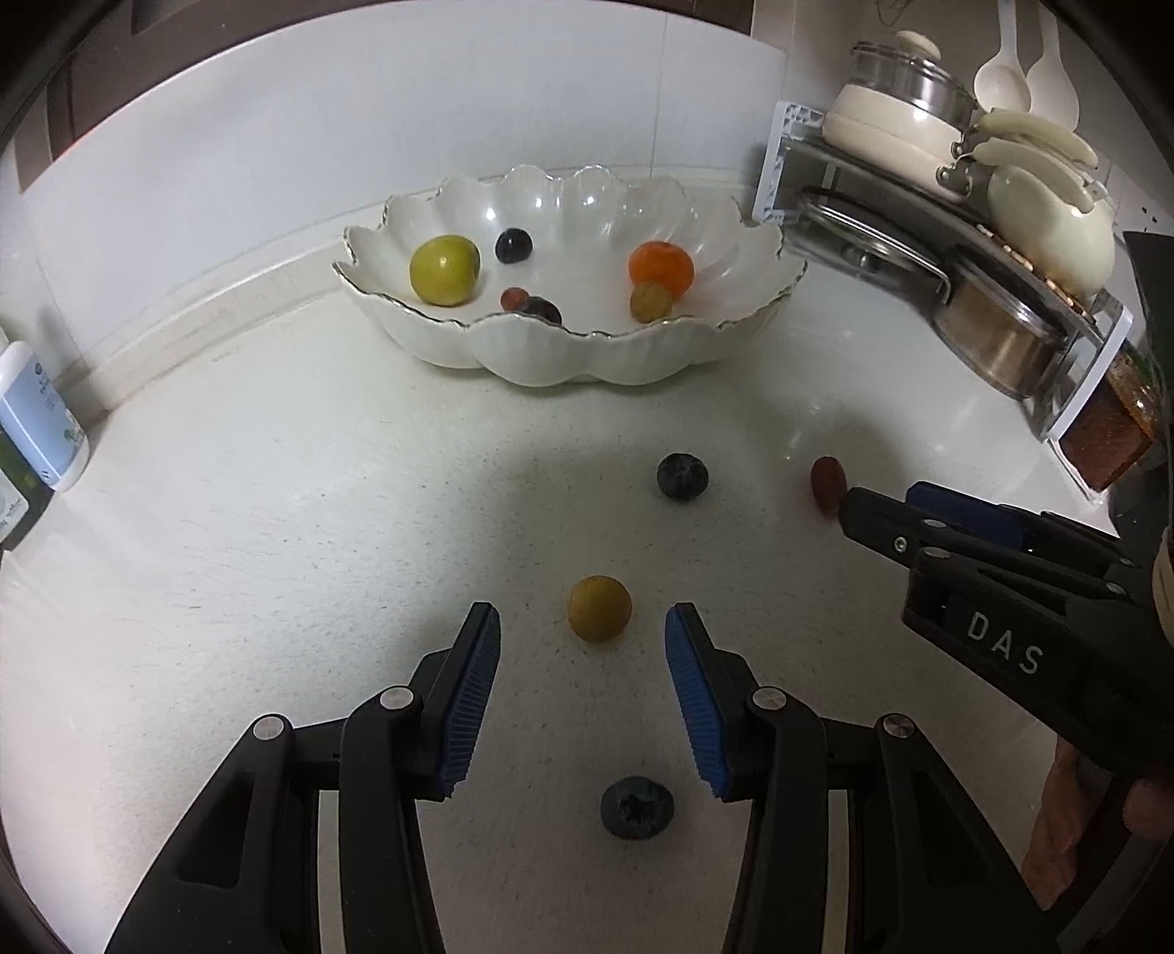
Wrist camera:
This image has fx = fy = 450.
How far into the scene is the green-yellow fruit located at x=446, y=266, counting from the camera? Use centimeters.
24.3 cm.

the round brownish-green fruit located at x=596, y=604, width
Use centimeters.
2.2 cm.

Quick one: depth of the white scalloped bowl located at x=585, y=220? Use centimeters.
32.9 cm.

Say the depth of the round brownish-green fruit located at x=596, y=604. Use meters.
0.148 m.

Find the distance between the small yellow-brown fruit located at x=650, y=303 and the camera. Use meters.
0.252 m.

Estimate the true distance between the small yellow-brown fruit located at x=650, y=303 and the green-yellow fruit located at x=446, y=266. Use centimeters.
12.7 cm.

